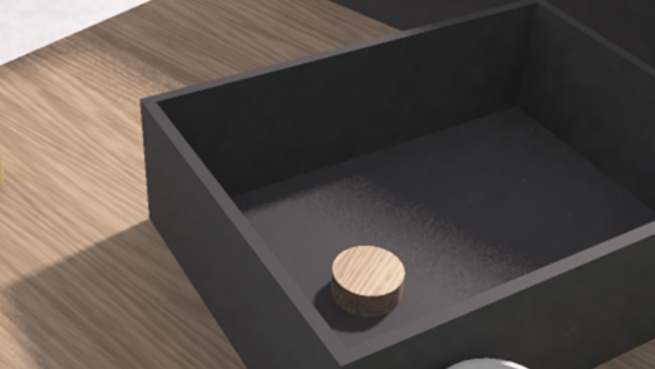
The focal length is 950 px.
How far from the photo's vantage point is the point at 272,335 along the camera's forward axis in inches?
24.05

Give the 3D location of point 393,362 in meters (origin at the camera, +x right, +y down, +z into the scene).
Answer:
(0.038, 0.102, 0.552)

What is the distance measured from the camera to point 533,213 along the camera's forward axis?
825 mm

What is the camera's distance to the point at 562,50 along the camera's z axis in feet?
2.87

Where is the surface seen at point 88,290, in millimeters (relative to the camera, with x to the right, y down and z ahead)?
(-183, 81, 730)

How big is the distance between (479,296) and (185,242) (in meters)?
0.25

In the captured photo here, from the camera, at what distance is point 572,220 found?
0.82 meters

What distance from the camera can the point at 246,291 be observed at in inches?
24.88

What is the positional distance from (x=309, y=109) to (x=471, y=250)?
0.18 meters

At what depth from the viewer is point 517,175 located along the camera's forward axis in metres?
0.87

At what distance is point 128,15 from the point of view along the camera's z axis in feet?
3.53

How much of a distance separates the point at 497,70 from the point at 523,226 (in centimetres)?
17.6

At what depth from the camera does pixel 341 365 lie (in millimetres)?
528

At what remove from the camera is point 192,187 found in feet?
2.20

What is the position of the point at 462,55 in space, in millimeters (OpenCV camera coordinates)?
(124, -119, 874)
